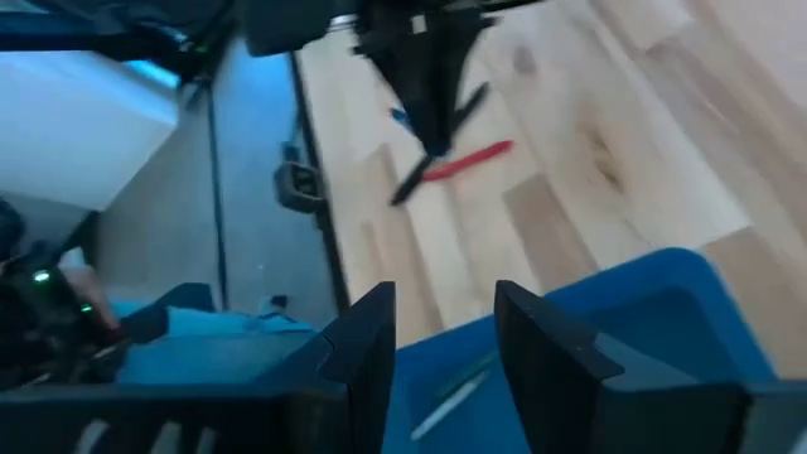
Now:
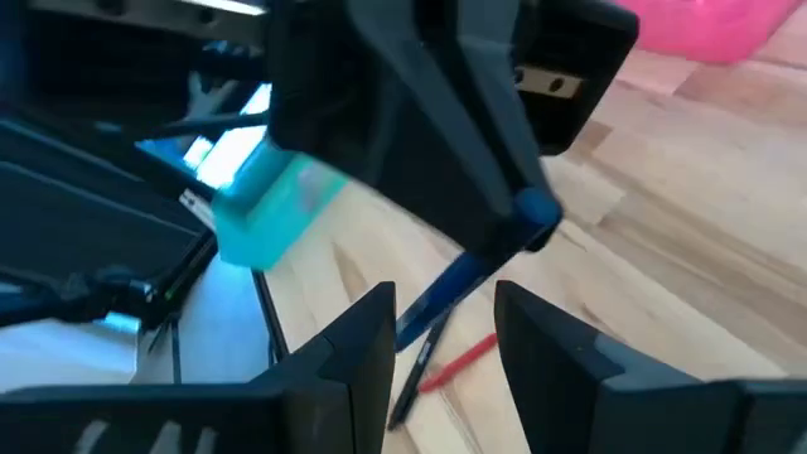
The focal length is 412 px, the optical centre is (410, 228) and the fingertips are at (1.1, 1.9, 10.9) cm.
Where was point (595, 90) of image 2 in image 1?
out of view
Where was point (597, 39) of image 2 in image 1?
out of view
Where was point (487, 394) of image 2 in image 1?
[480, 193]
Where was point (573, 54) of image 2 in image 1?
out of view
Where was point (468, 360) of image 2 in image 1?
[473, 161]
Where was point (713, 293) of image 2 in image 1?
[724, 141]
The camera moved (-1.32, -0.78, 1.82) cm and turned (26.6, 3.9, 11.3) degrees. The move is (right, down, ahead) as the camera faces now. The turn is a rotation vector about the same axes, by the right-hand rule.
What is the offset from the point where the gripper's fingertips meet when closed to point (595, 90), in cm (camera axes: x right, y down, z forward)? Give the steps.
In image 1: out of view, so can't triangulate
Estimated depth ≈ 16.4 cm
Right of the camera ≈ 7.5 cm
Down from the camera ≈ -5.6 cm
From the fingertips = (right, down, depth) - fingertips = (7.5, -5.6, 16.4) - (1.1, 1.9, 10.9) = (6.4, -7.5, 5.5) cm
Between the fingers? no
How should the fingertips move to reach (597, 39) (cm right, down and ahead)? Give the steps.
In image 1: out of view, so can't triangulate
Estimated depth ≈ 15.1 cm
Right of the camera = (x - centre x) × depth / focal length = (597 - 410) × 15.1 / 412 = 6.9 cm
Down from the camera = (y - centre y) × depth / focal length = (39 - 228) × 15.1 / 412 = -6.9 cm
From the fingertips = (right, down, depth) - fingertips = (6.9, -6.9, 15.1) - (1.1, 1.9, 10.9) = (5.8, -8.8, 4.2) cm
Between the fingers? no
